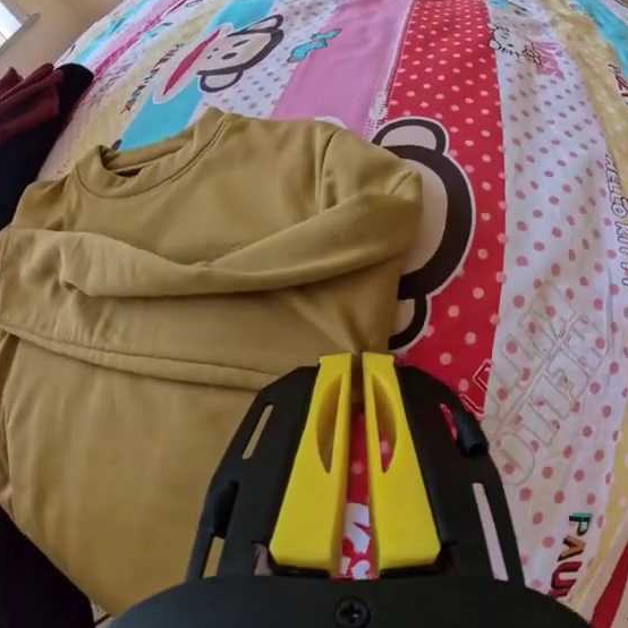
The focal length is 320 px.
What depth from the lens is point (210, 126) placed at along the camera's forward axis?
0.811ft

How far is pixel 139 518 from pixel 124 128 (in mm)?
413

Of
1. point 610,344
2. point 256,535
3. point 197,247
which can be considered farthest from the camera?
point 197,247

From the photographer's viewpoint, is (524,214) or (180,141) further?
(180,141)

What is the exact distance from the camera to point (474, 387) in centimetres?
15.5

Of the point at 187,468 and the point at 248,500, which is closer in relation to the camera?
the point at 248,500

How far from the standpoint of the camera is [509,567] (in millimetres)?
43

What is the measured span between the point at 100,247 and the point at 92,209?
7.8 cm

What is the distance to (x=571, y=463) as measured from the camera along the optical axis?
0.129m

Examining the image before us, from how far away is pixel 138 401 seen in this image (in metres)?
0.193

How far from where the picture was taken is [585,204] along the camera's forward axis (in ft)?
0.561

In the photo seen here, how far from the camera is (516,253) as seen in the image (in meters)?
0.173

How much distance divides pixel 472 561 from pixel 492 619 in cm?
1.5

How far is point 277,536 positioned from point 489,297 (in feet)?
0.551

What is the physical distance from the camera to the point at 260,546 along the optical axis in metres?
0.055

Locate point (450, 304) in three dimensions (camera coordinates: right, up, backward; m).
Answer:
(0.078, 0.007, -0.173)

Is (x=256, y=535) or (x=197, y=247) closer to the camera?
(x=256, y=535)

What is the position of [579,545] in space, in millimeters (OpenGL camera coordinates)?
(152, -128, -107)

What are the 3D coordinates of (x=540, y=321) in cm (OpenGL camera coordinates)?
(13.2, 0.0, -15.8)

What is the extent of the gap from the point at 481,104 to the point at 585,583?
35.9cm

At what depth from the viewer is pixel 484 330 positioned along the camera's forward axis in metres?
0.164

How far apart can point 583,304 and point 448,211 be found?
0.346 ft

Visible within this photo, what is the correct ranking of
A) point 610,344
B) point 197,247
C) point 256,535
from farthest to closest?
point 197,247, point 610,344, point 256,535
